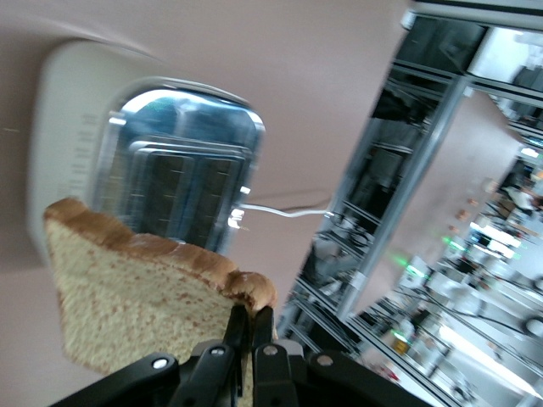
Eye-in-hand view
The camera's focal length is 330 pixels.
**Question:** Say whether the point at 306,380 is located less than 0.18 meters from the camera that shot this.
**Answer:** yes

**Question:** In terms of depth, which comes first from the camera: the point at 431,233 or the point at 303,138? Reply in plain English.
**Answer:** The point at 303,138, I think.

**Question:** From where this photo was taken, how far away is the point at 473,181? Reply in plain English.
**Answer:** Looks like 1.987 meters.

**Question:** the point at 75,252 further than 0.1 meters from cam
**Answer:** yes

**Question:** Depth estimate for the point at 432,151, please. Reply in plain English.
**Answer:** Approximately 1.263 meters.

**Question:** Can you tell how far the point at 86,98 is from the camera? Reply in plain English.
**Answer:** Close to 0.241 meters.

